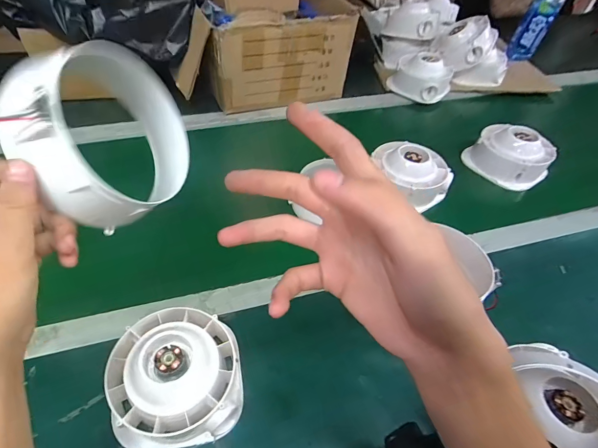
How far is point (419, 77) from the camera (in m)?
0.772
